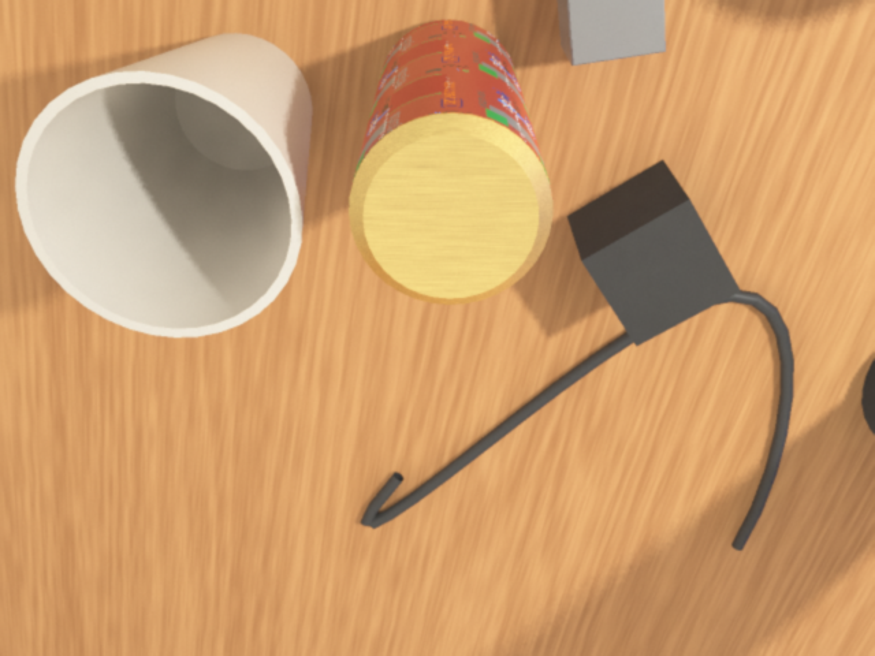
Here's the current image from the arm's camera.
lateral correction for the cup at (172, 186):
Left
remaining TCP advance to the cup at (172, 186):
0.246 m
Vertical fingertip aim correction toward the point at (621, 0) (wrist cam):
Up
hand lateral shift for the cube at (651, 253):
Right: 0.078 m
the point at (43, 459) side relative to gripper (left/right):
Left
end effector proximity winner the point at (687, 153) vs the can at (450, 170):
The can at (450, 170)
